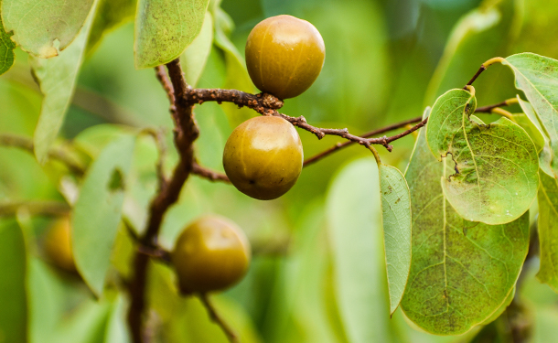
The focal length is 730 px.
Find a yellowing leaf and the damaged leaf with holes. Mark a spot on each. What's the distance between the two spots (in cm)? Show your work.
Yellowing leaf: at (483, 161), depth ≈ 21.1 cm
Damaged leaf with holes: at (456, 255), depth ≈ 22.8 cm
Offset across the image ≈ 3.0 cm
Depth offset = 22.8 - 21.1 = 1.7 cm
Total distance = √(offset across the image² + depth offset²) = √(3.0² + 1.7²) = 3.4 cm
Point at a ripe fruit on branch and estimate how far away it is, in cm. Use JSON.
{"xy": [284, 56], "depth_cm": 21.5}
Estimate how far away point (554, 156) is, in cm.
20.7
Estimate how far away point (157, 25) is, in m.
0.20
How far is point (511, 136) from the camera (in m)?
0.21
